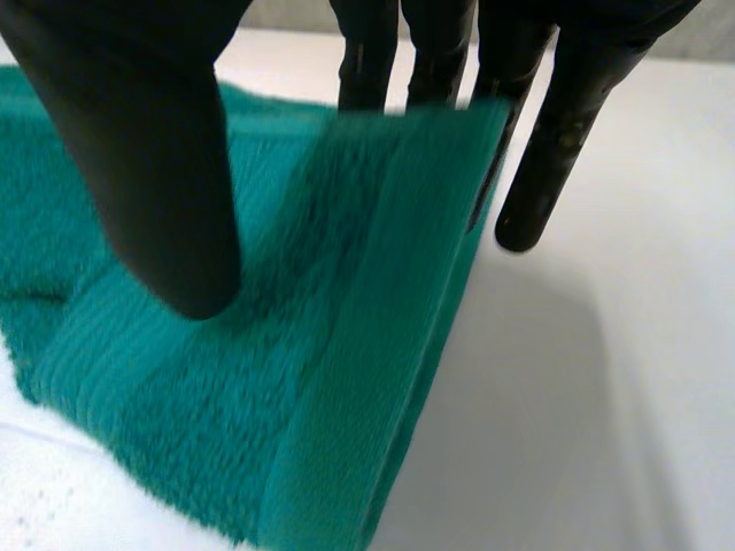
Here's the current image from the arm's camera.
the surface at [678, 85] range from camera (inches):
16
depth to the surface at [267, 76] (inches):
18
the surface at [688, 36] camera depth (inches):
19
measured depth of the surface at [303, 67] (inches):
19
